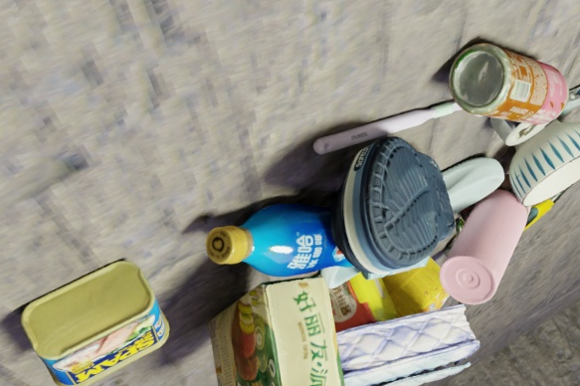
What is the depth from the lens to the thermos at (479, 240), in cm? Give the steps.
Opposite edges: (510, 191), (456, 300)
Real size across the line of sight ~ 14.2 cm
Apparent size = sqrt((510 - 456)**2 + (300 - 191)**2) = 122 px
Focal length ~ 910 px
Depth = focal length * real size / apparent size = 910 * 14.2 / 122 = 105.9 cm
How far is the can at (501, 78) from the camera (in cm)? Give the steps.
Opposite edges: (450, 66), (565, 105)
Real size across the line of sight ~ 10.5 cm
Apparent size = sqrt((565 - 450)**2 + (105 - 66)**2) = 121 px
Depth = focal length * real size / apparent size = 910 * 10.5 / 121 = 79.0 cm
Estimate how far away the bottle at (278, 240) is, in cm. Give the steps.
Opposite edges: (207, 254), (330, 232)
Real size across the line of sight ~ 11.2 cm
Apparent size = sqrt((330 - 207)**2 + (254 - 232)**2) = 125 px
Depth = focal length * real size / apparent size = 910 * 11.2 / 125 = 81.5 cm
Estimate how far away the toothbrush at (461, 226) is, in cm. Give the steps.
Opposite edges: (460, 216), (464, 343)
Real size across the line of sight ~ 16.5 cm
Apparent size = sqrt((464 - 460)**2 + (343 - 216)**2) = 127 px
Depth = focal length * real size / apparent size = 910 * 16.5 / 127 = 118.2 cm
